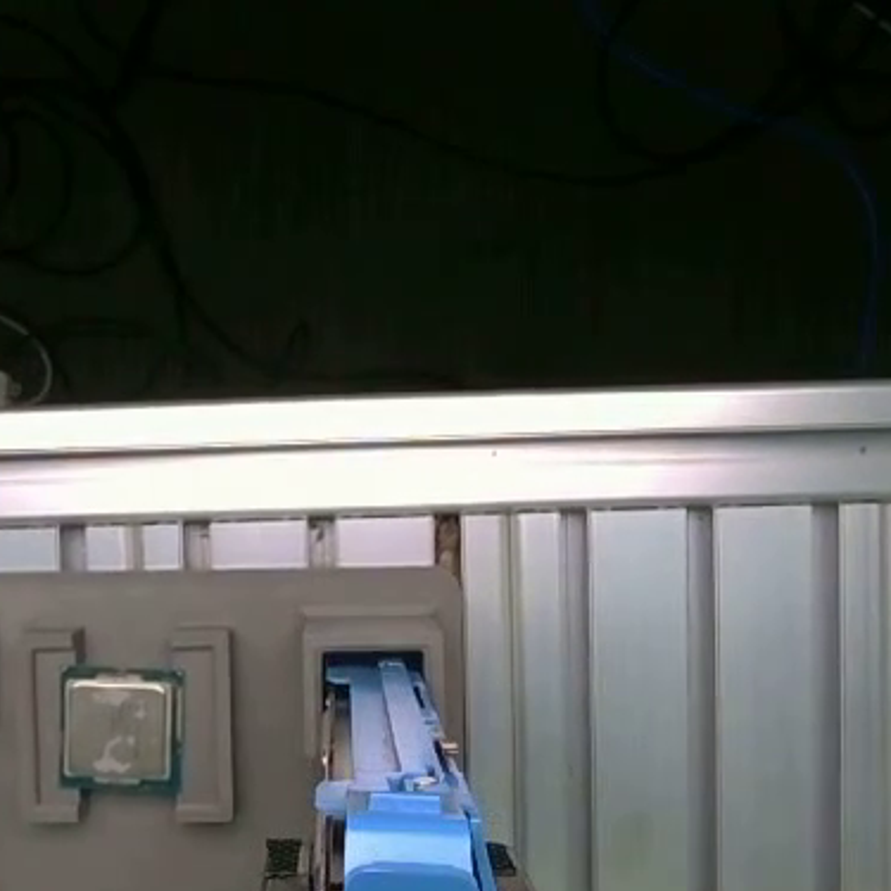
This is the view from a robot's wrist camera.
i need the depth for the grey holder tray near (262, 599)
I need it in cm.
It's roughly 29.2 cm from the lens.
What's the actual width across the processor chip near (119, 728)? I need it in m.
Best guess: 0.037 m.
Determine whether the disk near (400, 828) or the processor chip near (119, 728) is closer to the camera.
The disk is the nearer one.
